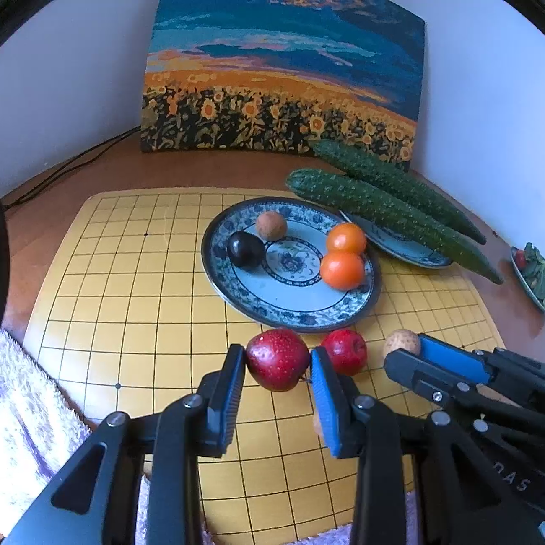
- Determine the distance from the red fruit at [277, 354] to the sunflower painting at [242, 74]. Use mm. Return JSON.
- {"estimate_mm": 384}
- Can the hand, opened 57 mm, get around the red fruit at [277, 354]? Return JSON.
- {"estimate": true}
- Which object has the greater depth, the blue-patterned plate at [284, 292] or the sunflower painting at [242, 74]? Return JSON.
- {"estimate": "sunflower painting"}
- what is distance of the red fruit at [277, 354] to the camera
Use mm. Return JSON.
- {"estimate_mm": 109}
